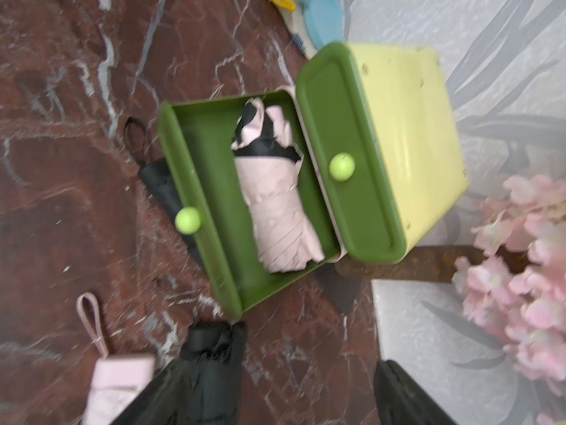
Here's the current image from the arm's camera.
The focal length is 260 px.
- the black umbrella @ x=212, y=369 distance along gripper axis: 13 centimetres.
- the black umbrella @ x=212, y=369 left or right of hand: Left.
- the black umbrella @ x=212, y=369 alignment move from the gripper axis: Left by 8 centimetres; down by 18 centimetres.
